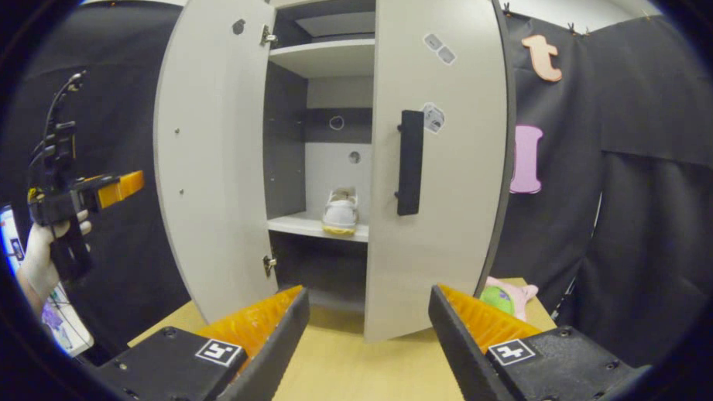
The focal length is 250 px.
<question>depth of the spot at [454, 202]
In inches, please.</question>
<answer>Somewhere near 14.9 in.</answer>
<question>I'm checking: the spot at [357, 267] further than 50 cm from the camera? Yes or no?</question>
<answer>yes</answer>
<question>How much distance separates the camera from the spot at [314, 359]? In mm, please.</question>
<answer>Its depth is about 471 mm.</answer>
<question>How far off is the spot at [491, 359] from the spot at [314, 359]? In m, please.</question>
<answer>Estimated: 0.568 m.</answer>
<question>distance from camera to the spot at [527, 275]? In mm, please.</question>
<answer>The depth is 910 mm.</answer>
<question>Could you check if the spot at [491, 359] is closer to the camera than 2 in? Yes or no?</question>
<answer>no</answer>
